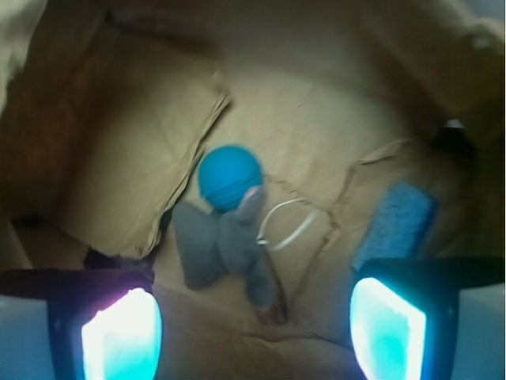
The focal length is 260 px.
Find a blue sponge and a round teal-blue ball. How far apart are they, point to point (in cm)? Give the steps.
Blue sponge: pixel (395, 225), depth ≈ 15.8 cm
Round teal-blue ball: pixel (229, 176), depth ≈ 14.9 cm
Offset in the image plane ≈ 10.7 cm
Depth offset = 15.8 − 14.9 = 0.9 cm
Distance = √(offset in the image plane² + depth offset²) = √(10.7² + 0.9²) = 10.7 cm
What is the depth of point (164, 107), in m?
0.182
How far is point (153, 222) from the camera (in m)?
0.175
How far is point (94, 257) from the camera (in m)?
0.183
